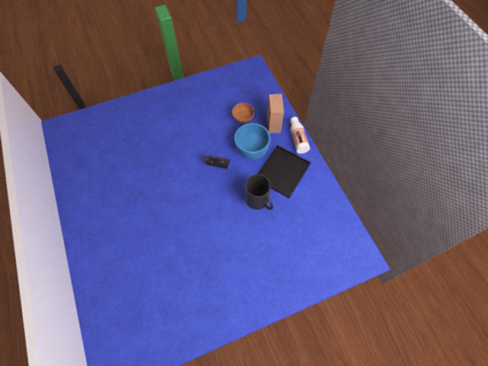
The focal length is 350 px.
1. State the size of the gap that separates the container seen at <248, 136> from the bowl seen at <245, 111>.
3 centimetres.
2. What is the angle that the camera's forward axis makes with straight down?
27 degrees.
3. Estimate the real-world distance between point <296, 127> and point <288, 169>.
17 centimetres.
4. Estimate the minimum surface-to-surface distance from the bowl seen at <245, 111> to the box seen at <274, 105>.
5 centimetres.
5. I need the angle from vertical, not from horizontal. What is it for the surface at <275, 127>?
0 degrees.
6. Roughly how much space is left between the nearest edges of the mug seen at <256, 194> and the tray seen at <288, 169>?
2 centimetres.
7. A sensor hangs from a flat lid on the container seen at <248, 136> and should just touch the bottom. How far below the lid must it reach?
6 centimetres.
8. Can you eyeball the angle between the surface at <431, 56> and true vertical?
0 degrees.
